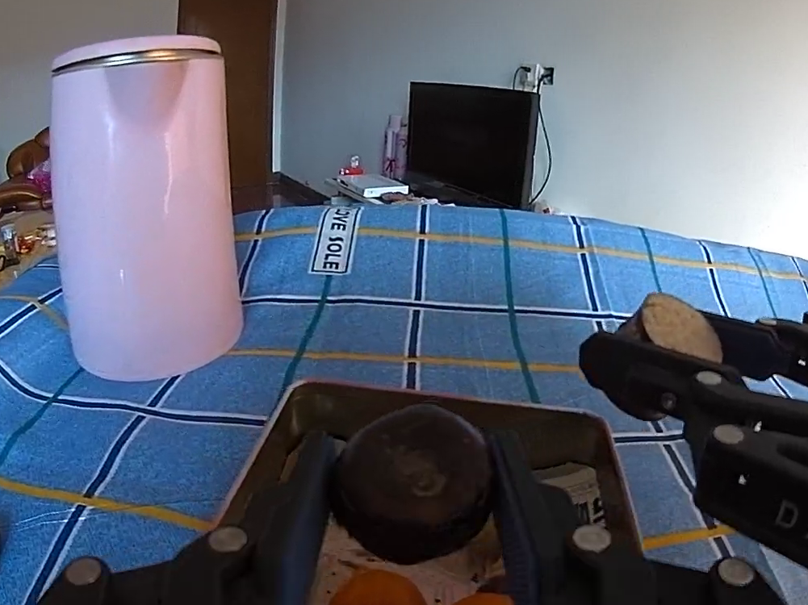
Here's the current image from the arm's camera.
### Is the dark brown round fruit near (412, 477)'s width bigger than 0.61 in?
Yes.

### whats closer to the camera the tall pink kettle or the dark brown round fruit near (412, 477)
dark brown round fruit

